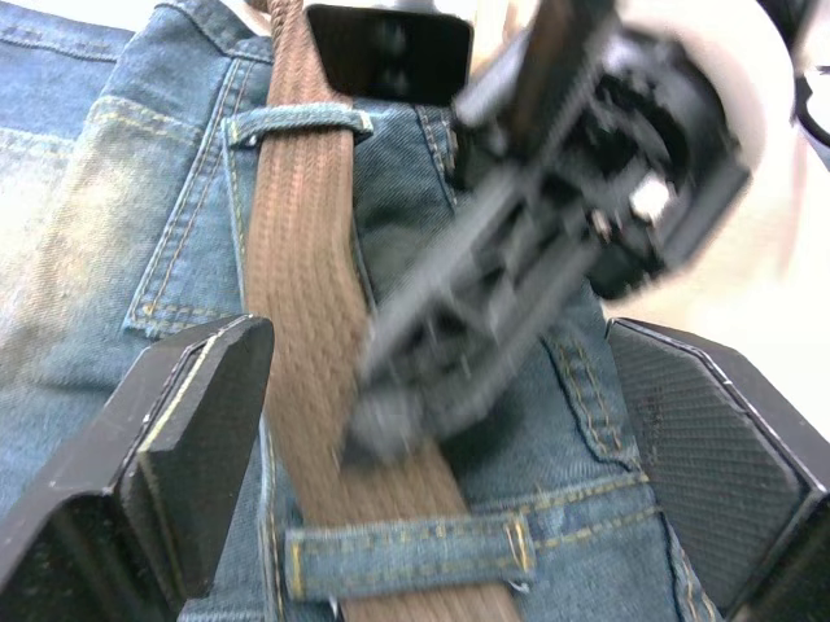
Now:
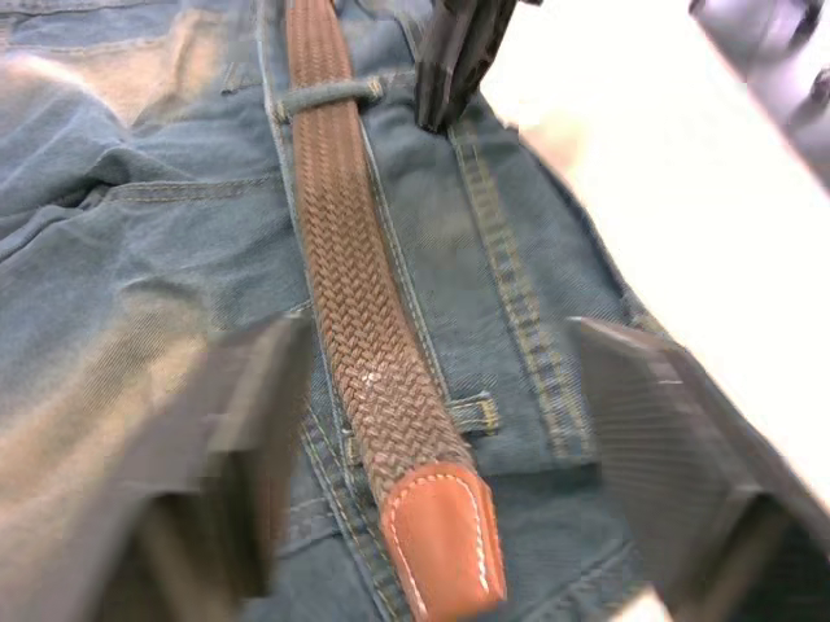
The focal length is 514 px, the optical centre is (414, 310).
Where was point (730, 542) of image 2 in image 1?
on the gripper
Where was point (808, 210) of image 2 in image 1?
out of view
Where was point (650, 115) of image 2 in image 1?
hidden
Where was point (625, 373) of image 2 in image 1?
on the gripper
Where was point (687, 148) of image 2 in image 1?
hidden
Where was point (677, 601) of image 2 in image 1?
on the gripper
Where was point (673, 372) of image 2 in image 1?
on the gripper
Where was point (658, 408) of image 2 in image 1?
on the gripper
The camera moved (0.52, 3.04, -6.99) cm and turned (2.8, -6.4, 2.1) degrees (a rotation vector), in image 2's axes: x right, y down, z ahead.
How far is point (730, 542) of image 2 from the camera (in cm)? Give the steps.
Same point in image 1: it moves with the camera, so can't triangulate
Depth ≈ 6.2 cm
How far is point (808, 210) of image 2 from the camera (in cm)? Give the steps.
Same point in image 1: out of view, so can't triangulate
Depth ≈ 29.1 cm
